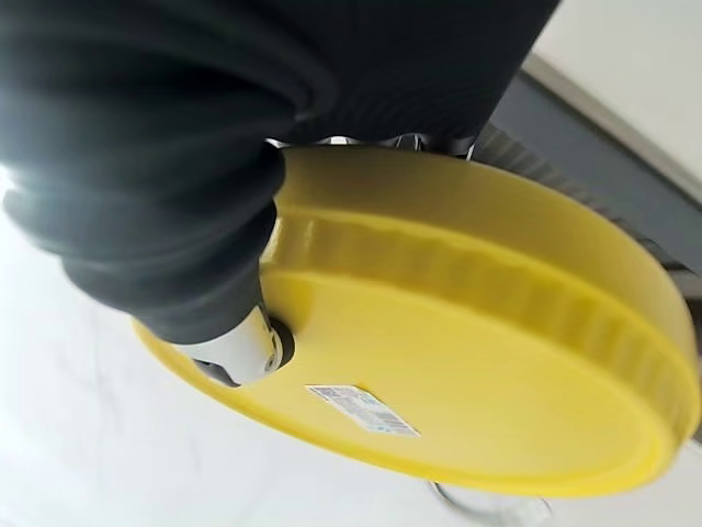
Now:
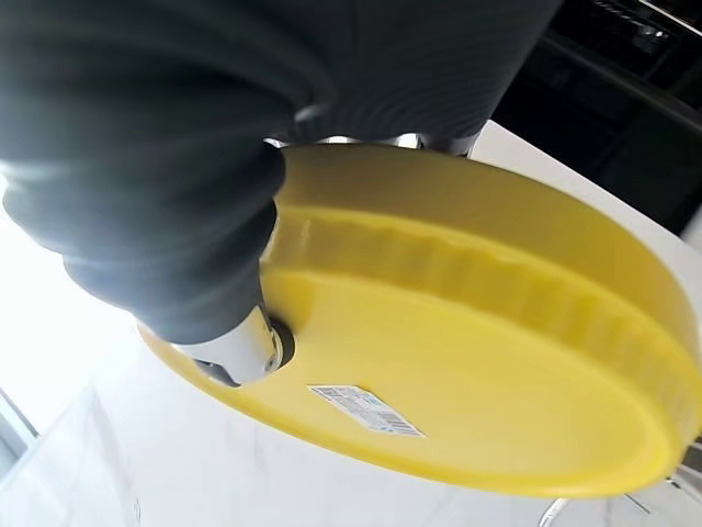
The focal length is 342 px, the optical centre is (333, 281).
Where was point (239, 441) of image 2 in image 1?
[70, 388]
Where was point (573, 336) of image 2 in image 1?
moved
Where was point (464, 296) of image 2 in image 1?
moved
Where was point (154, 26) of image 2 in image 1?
on the gripper
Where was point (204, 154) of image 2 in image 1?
on the gripper
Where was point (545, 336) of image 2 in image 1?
moved
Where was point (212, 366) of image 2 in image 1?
on the gripper
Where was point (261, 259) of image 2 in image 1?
moved
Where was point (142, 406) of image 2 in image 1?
out of view
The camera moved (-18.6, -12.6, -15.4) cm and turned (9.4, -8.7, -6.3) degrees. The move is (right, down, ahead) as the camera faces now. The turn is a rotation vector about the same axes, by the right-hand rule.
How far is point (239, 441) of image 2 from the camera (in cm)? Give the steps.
Match in image 1: (70, 388)
Lens distortion: small
Without the rotation = (70, 388) rotated by (-9.4, 8.7, 6.3) degrees = (120, 412)
Disparity in x = 120 − 239 = -119 px
Pixels from centre = 120 − 333 = -213 px
Depth = (focal length × move right − pixels from centre × move ahead) ÷ disparity = (342 × (-18.6) − (-213) × (-15.4)) ÷ (-119) = (-6361.2 − 3280.2) ÷ (-119) = -9641.4 ÷ (-119) = 81.0 cm
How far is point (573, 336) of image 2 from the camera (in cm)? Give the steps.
Match in image 1: it moved, so can't triangulate
Depth ≈ 7.3 cm
